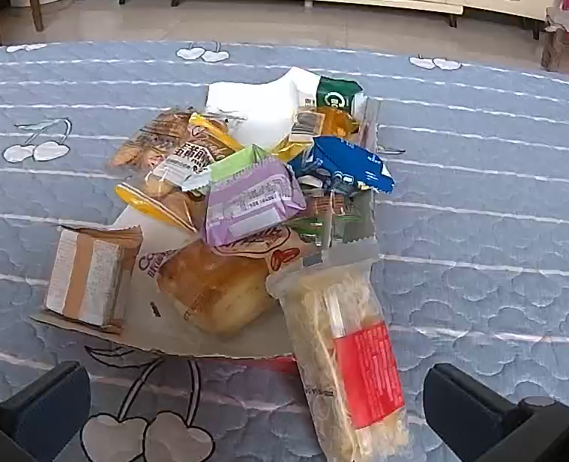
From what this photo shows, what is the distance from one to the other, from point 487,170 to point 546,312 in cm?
17.0

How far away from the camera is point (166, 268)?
29.6cm

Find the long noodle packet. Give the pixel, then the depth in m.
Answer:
[349,368], 0.212 m

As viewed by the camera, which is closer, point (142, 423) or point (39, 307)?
point (142, 423)

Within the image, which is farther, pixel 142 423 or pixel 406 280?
pixel 406 280

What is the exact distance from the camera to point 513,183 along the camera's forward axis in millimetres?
441

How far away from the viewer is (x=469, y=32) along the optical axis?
2401 mm

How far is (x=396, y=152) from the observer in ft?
1.538

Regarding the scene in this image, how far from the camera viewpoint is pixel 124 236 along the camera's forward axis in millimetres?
287

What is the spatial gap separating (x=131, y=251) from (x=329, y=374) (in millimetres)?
129

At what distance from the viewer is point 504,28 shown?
2.505 meters

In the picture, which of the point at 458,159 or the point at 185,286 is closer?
the point at 185,286

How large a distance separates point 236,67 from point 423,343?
42.3cm

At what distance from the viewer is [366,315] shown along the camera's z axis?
216 millimetres

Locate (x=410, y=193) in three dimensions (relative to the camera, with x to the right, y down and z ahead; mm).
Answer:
(95, -28, 418)

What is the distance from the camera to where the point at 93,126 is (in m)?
0.494

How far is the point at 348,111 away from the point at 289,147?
82 mm

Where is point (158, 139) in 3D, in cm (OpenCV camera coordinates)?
(-9.6, -7.0, 42.1)
